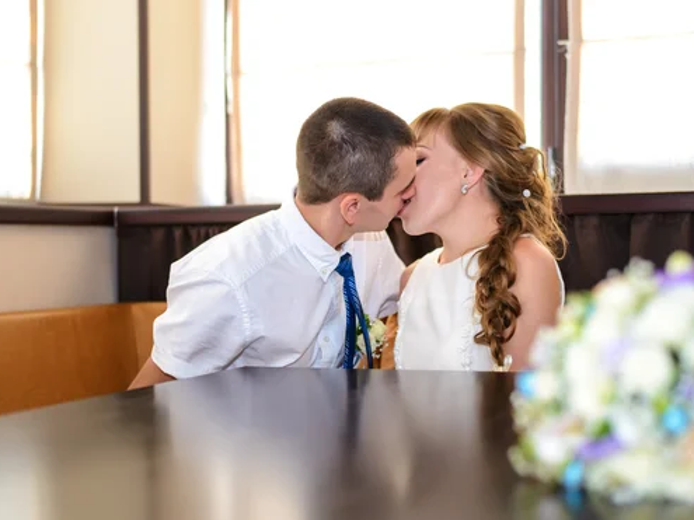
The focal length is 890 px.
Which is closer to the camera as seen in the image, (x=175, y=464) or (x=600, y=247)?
(x=175, y=464)

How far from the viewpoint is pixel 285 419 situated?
109cm

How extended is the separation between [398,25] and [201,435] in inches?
129

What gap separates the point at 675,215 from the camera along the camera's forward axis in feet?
9.36

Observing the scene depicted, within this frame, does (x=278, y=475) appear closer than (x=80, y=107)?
Yes

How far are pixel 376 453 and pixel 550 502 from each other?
9.0 inches

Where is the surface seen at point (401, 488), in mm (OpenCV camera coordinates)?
(46, 190, 740)

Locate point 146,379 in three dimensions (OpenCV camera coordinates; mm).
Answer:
(-494, 294, 2200)

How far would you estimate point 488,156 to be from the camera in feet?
7.97

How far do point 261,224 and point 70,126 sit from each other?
6.38 feet

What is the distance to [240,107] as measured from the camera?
4289mm

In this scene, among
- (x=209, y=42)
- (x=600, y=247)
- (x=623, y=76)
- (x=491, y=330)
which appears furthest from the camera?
(x=209, y=42)

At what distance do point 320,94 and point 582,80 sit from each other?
3.92 ft

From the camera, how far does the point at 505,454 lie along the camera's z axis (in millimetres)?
866

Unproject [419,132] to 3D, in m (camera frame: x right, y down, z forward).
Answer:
(0.21, -0.37, 2.55)

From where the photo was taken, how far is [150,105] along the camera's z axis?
4051mm

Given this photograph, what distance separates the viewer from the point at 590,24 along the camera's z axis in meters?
3.64

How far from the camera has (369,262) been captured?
9.59ft

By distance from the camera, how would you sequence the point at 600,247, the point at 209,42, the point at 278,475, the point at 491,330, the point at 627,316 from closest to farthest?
1. the point at 627,316
2. the point at 278,475
3. the point at 491,330
4. the point at 600,247
5. the point at 209,42

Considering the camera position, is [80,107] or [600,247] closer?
[600,247]

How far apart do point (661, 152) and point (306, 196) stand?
172 cm

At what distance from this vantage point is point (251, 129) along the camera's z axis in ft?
14.0

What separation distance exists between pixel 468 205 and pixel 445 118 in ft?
0.84
